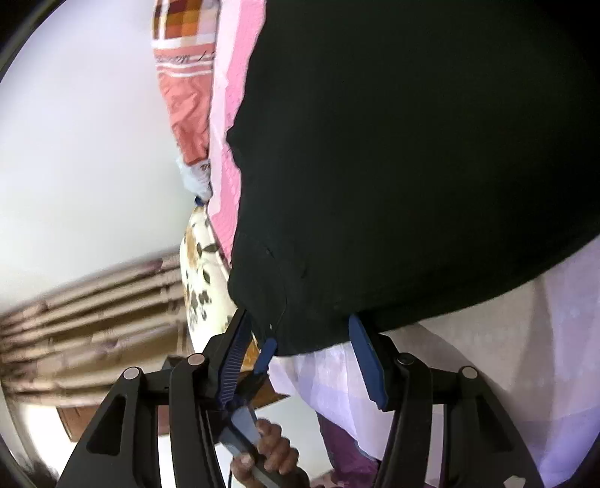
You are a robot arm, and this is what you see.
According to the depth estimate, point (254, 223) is 23.6 centimetres from the camera.
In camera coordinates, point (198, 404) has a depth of 5.5 centimetres.
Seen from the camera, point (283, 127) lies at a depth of 13.5 centimetres.
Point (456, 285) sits 7.7 centimetres from the camera.
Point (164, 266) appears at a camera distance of 109.0 centimetres.
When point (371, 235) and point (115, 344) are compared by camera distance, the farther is point (115, 344).
